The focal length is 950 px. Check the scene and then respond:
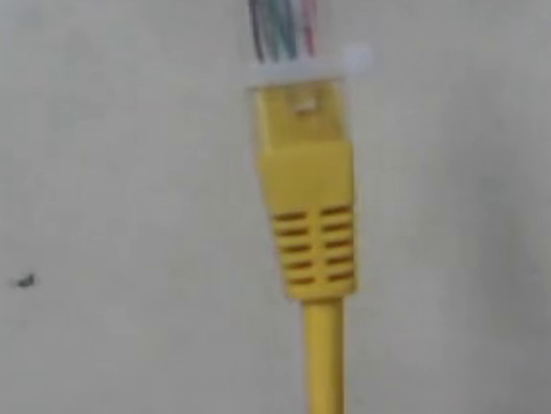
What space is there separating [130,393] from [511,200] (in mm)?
76

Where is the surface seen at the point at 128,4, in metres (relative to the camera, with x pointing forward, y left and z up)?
(0.163, 0.024, 0.034)

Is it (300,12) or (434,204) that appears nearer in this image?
(300,12)

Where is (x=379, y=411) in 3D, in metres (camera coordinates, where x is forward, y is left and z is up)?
(0.166, -0.018, -0.036)

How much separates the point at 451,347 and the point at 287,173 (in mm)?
69

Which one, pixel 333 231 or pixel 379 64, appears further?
pixel 379 64

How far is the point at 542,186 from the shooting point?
15.8cm

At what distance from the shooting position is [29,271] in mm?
172

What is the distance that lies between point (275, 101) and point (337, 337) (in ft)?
0.09

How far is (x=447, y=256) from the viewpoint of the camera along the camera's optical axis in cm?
16.2

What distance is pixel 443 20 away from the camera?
0.515ft

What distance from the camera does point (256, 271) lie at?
16.6 cm

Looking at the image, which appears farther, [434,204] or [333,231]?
[434,204]

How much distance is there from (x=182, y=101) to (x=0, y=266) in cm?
4.4

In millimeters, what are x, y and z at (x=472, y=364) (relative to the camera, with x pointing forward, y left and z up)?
(163, -34, -27)

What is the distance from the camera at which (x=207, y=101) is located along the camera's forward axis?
6.45 inches

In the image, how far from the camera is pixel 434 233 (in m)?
0.16

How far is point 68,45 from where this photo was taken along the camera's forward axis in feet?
0.54

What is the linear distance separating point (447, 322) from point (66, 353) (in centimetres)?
6.8

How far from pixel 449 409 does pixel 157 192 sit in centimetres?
6.4

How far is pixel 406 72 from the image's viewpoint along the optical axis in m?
0.16
